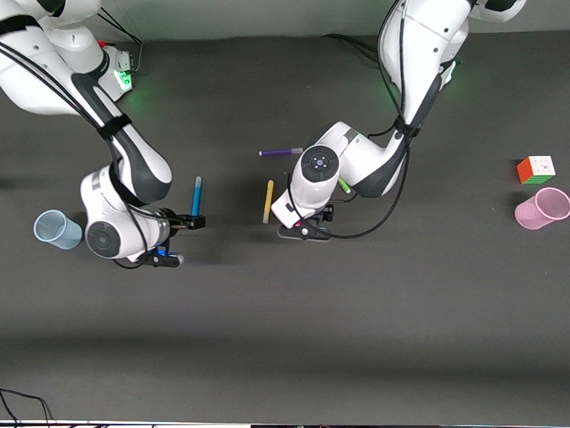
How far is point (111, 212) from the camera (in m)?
0.711
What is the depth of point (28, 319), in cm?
103.1
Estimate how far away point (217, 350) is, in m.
0.989
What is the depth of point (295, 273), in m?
1.053
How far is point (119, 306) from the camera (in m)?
1.036
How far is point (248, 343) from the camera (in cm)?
99.5
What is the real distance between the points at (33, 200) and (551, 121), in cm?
158.4
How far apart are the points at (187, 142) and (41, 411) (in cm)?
81.9
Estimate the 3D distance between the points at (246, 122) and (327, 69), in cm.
33.5
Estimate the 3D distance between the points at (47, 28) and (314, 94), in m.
0.769
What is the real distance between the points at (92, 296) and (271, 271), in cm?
48.8
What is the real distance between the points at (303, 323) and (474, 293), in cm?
45.2
